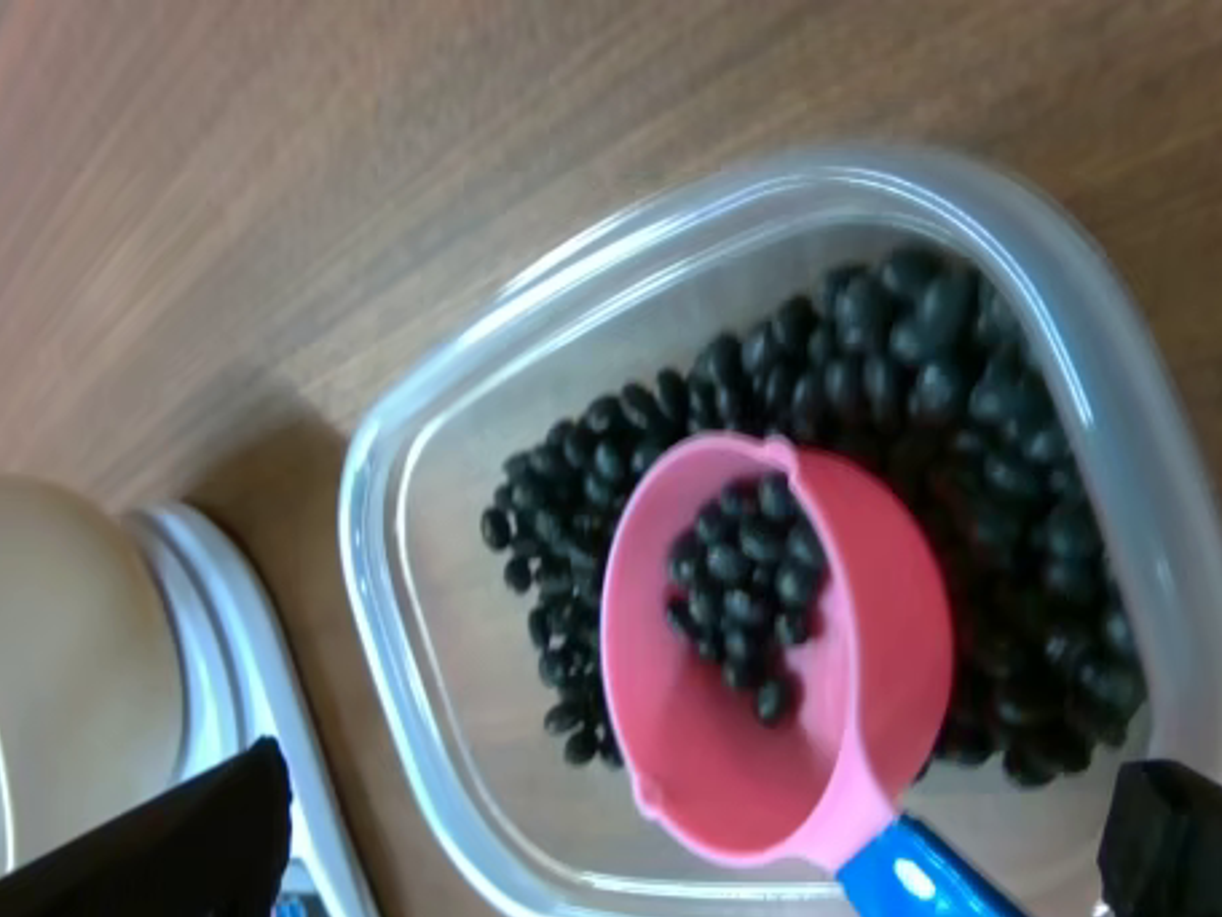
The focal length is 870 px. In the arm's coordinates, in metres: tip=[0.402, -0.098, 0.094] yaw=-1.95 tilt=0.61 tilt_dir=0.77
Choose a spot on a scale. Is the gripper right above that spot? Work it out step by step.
Scale: pixel (234, 666)
Going straight down, the gripper lands at: (858, 676)
Offset right in the picture ~ -0.279 m
Offset up in the picture ~ -0.083 m
Picture right, in the arm's axes = (cos(yaw), sin(yaw)) = (cos(-1.95), sin(-1.95)) = (-0.370, -0.929)
Picture up, in the arm's axes = (-sin(yaw), cos(yaw)) = (0.929, -0.370)
Move = offset right * picture right + offset up * picture up = -0.279 * (-0.370, -0.929) + (-0.083) * (0.929, -0.370) = (0.026, 0.290) m
Target = tip + move = (0.402, -0.098) + (0.026, 0.290) = (0.428, 0.192) m
Length of the move = sqrt(0.026**2 + 0.290**2) = 0.291 m
Lined up (within 0.02 m)? 0.291 >= 0.02, so no
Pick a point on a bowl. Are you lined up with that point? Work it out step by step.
Bowl: pixel (682, 269)
Going straight down, the gripper lands at: (858, 676)
Offset right in the picture ~ -0.032 m
Offset up in the picture ~ 0.058 m
Picture right, in the arm's axes = (cos(yaw), sin(yaw)) = (cos(-1.95), sin(-1.95)) = (-0.370, -0.929)
Picture up, in the arm's axes = (-sin(yaw), cos(yaw)) = (0.929, -0.370)
Move = offset right * picture right + offset up * picture up = -0.032 * (-0.370, -0.929) + 0.058 * (0.929, -0.370) = (0.066, 0.008) m
Target = tip + move = (0.402, -0.098) + (0.066, 0.008) = (0.468, -0.090) m
Length of the move = sqrt(0.066**2 + 0.008**2) = 0.066 m
Lined up (within 0.02 m)? 0.066 >= 0.02, so no
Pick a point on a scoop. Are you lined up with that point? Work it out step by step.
Scoop: pixel (759, 792)
Going straight down, the gripper lands at: (858, 676)
Offset right in the picture ~ -0.028 m
Offset up in the picture ~ -0.038 m
Picture right, in the arm's axes = (cos(yaw), sin(yaw)) = (cos(-1.95), sin(-1.95)) = (-0.370, -0.929)
Picture up, in the arm's axes = (-sin(yaw), cos(yaw)) = (0.929, -0.370)
Move = offset right * picture right + offset up * picture up = -0.028 * (-0.370, -0.929) + (-0.038) * (0.929, -0.370) = (-0.025, 0.040) m
Target = tip + move = (0.402, -0.098) + (-0.025, 0.040) = (0.377, -0.058) m
Length of the move = sqrt((-0.025)**2 + 0.040**2) = 0.047 m
Lined up (within 0.02 m)? 0.047 >= 0.02, so no
